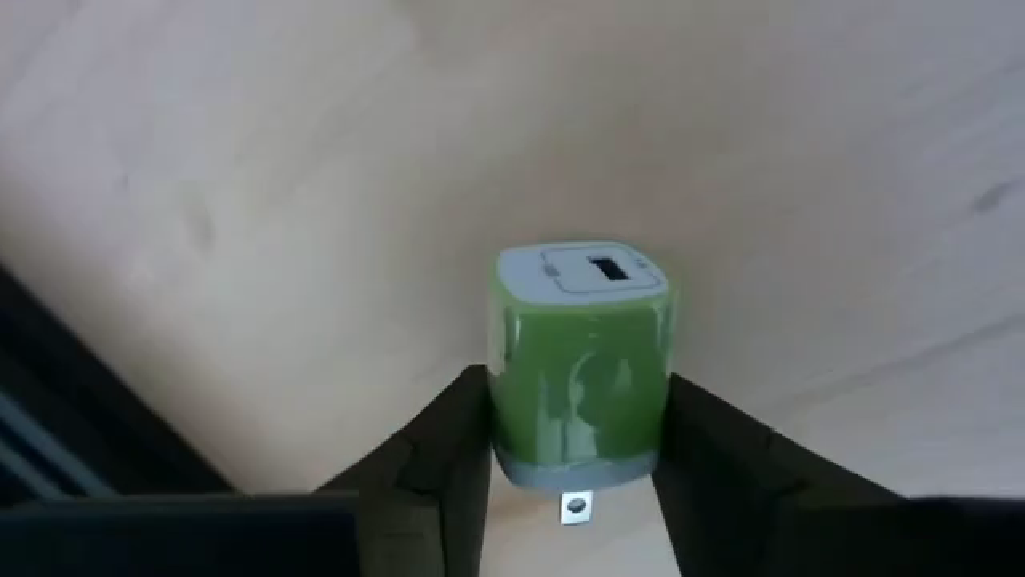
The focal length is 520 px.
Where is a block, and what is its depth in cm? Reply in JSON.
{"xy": [578, 361], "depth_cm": 7.7}
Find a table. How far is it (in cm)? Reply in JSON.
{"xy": [833, 177], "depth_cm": 8.2}
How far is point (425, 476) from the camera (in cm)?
6.2
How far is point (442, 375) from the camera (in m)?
0.110
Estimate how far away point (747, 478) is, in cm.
6.4
